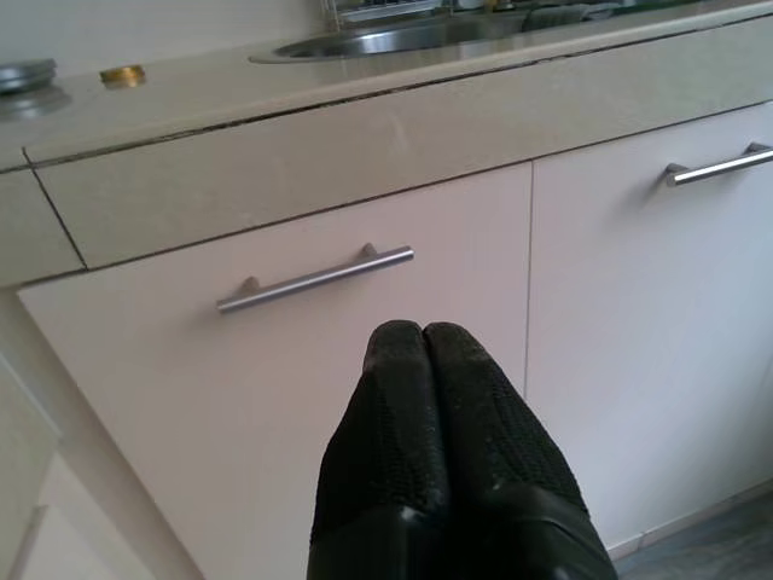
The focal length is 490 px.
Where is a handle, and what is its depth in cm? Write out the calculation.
Pixel: (371, 260)
Opposite edges: (219, 301), (408, 246)
Size in pixels = √((408 − 219)² + (301 − 246)²) = 197 px
Actual size ≈ 14.0 cm
Distance from the camera = focal length × actual size / size in pixels = 490 × 14.0 / 197 = 34.8 cm
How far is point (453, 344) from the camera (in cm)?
8.3
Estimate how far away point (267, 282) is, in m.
0.367
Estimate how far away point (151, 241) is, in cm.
32.1
